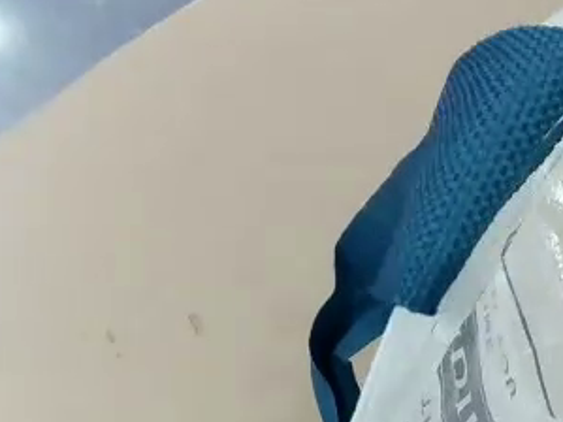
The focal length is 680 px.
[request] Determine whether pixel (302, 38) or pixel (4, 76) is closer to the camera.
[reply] pixel (302, 38)
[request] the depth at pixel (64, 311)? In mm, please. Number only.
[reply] 455
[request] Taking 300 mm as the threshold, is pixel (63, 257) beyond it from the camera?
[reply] yes
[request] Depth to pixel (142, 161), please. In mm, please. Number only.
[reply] 454
